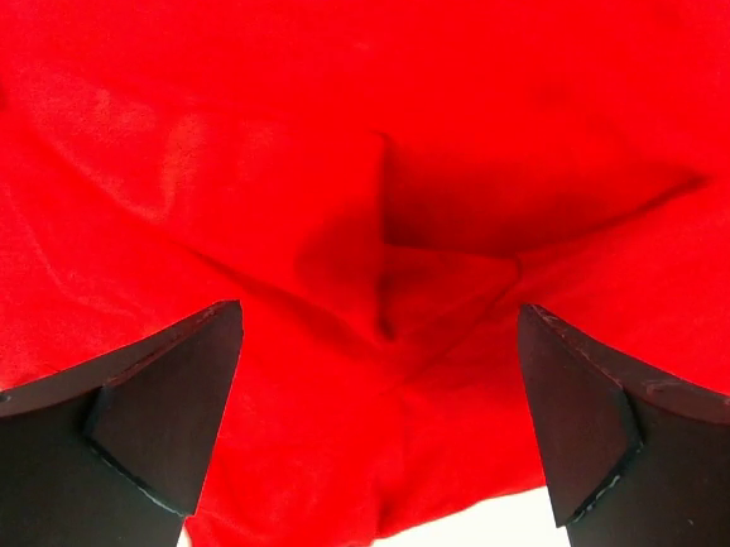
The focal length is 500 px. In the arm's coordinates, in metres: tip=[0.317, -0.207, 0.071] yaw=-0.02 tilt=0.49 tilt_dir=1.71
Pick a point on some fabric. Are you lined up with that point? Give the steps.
Fabric: at (385, 149)
Spot straight below the gripper: (394, 247)
Error right in the image ≈ -0.003 m
Error up in the image ≈ 0.039 m
Image right, in the arm's axes = (cos(yaw), sin(yaw)) = (cos(-0.02), sin(-0.02)) = (1.000, -0.020)
Image up, in the arm's axes = (-sin(yaw), cos(yaw)) = (0.020, 1.000)
Move = error right · image right + error up · image up = -0.003 · (1.000, -0.020) + 0.039 · (0.020, 1.000) = (-0.002, 0.039) m
Target = tip + move = (0.317, -0.207) + (-0.002, 0.039) = (0.315, -0.168) m
Distance to move = √((-0.002)² + 0.039²) = 0.039 m
Lined up (within 0.02 m)? 0.039 ≥ 0.02, so no
